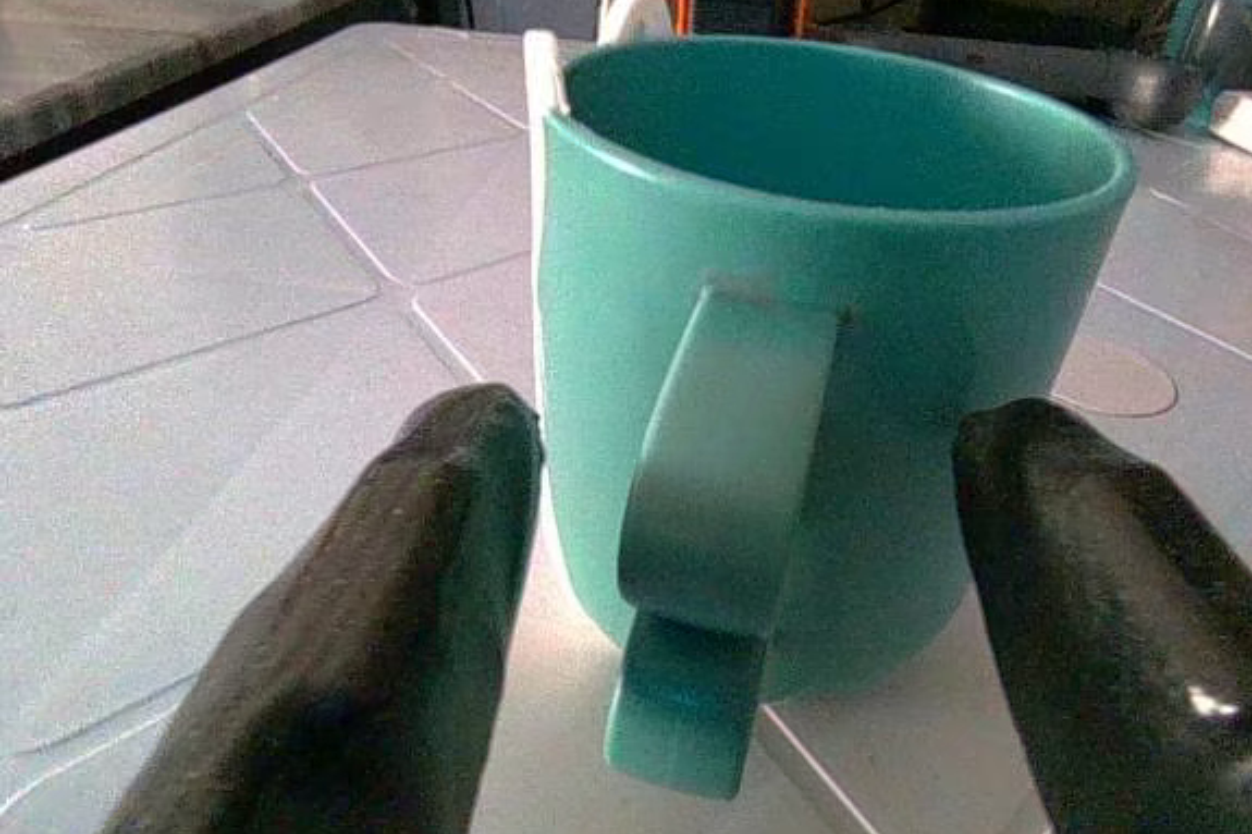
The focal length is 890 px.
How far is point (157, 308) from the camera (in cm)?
24.6
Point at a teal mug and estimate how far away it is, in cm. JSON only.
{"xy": [815, 253], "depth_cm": 9.2}
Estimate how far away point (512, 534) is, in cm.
8.8
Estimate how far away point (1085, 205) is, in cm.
10.1
